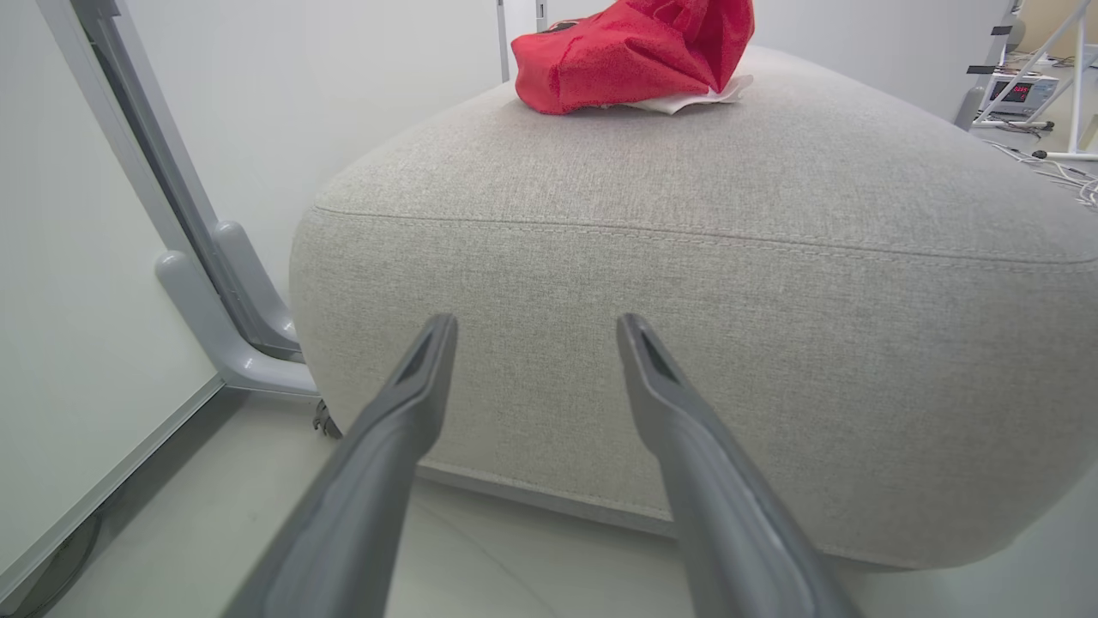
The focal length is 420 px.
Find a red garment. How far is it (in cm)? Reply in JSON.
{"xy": [635, 55], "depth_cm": 27.4}
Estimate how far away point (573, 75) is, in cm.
29.9
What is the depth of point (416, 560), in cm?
40.2
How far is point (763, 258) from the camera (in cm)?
21.0
